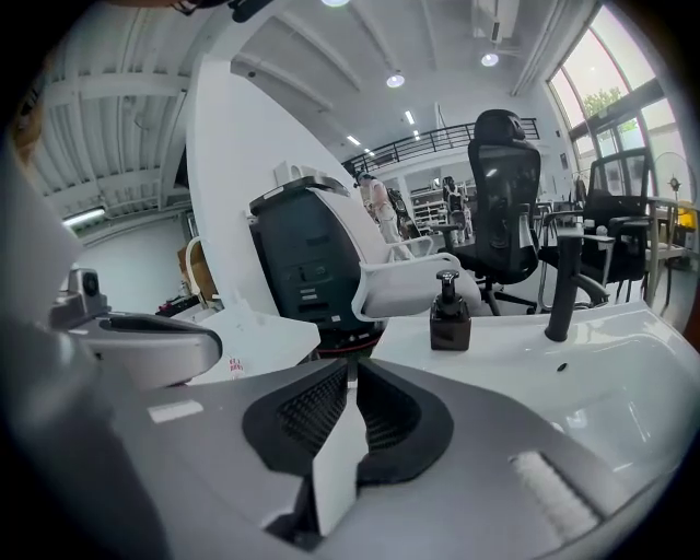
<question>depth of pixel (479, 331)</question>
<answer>Approximately 25.9 cm.</answer>
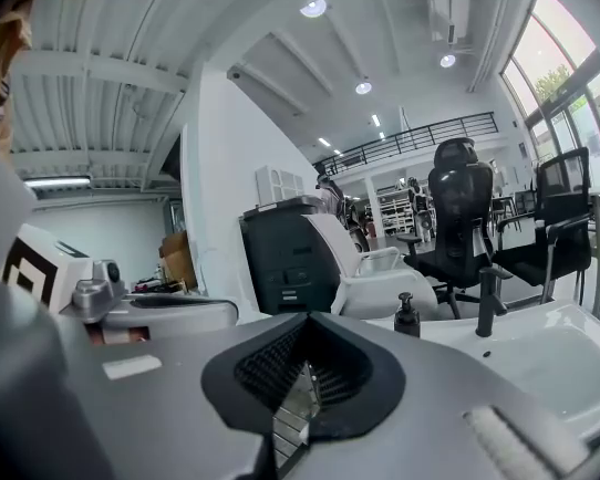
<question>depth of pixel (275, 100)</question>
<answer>Approximately 433.1 cm.</answer>
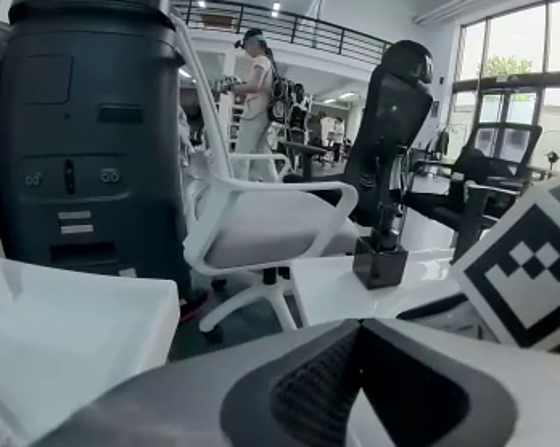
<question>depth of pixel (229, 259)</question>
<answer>Approximately 59.0 cm.</answer>
